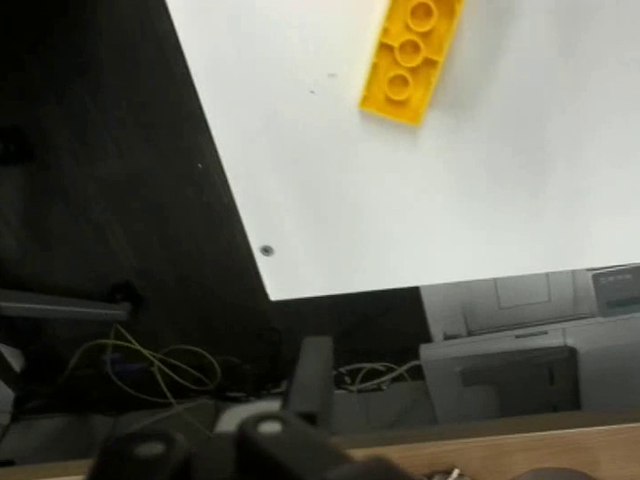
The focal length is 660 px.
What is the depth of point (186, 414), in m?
1.658
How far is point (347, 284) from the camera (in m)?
0.418
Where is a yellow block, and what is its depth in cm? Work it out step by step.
Position in the image: (395, 73)
Opposite edges: (377, 45), (442, 64)
Apparent span = sqrt((442 - 377)^2 + (64 - 45)^2) = 68 px
Real span: about 3.1 cm
Distance = focal length * real span / apparent span = 660 * 3.1 / 68 = 30.1 cm
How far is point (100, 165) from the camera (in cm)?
123.4
